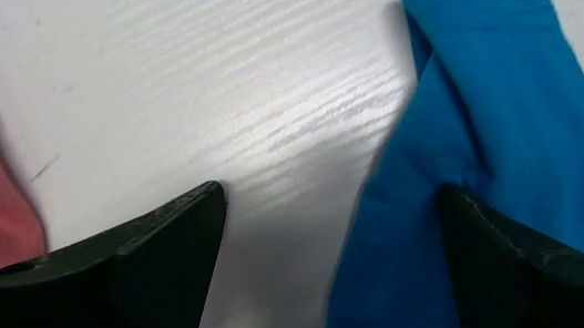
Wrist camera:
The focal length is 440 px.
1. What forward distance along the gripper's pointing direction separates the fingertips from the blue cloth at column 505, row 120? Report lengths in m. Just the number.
0.013
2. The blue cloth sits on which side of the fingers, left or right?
right
